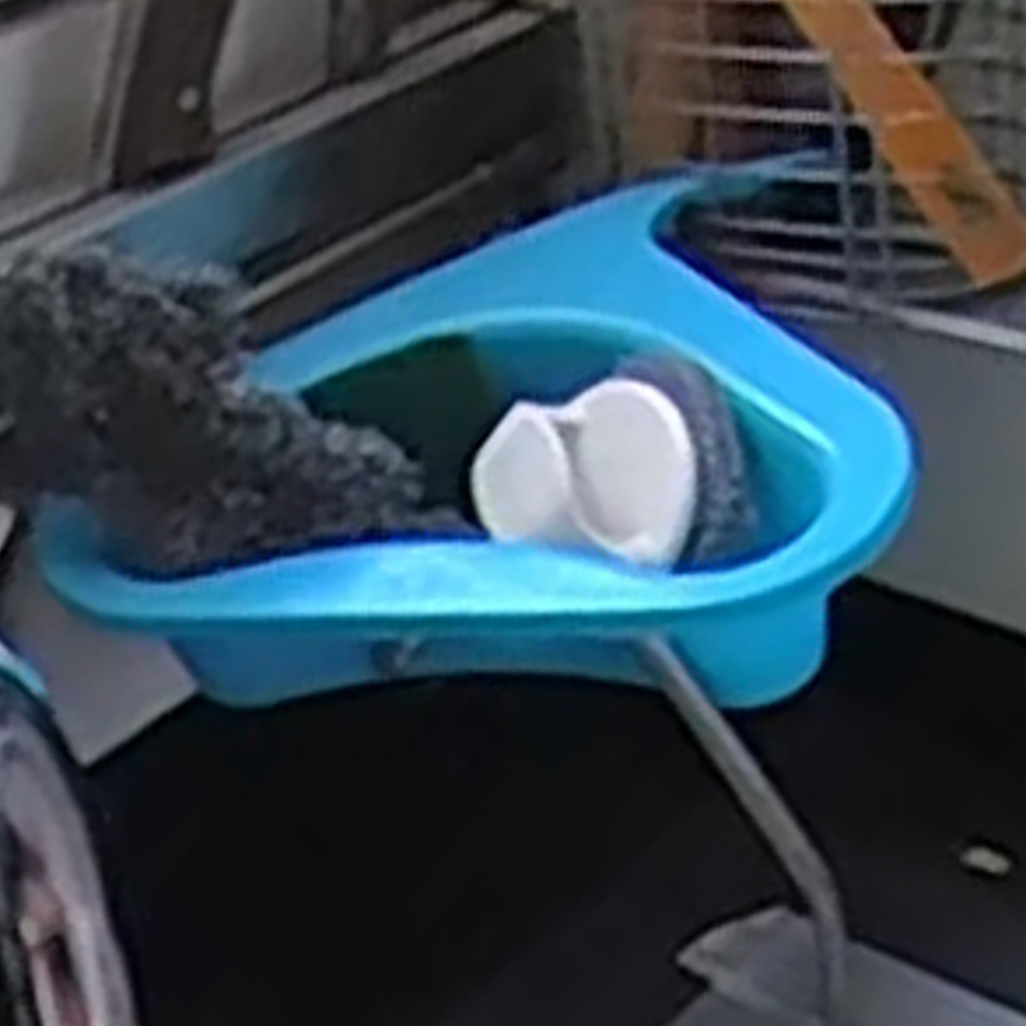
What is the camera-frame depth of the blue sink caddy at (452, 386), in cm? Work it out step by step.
Edges: (191, 689), (877, 391)
Physical size across the view ≈ 21.3 cm
Size in the image = √((877 − 191)² + (689 − 391)²) = 748 px
Focal length ≈ 2500 px
Depth = focal length × physical size / size in the image = 2500 × 21.3 / 748 = 71.2 cm
